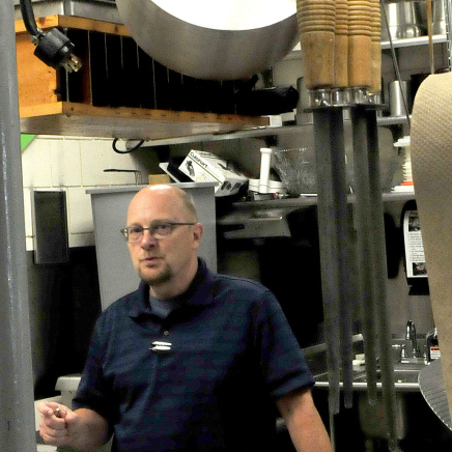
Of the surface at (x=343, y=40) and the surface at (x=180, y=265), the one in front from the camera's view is the surface at (x=343, y=40).
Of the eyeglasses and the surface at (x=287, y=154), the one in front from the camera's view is the eyeglasses.
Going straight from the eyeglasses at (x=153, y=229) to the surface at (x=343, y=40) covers 1.6 m.
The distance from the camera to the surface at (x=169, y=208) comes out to 3.2 m.
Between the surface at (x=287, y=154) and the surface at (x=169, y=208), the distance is 2.2 m.
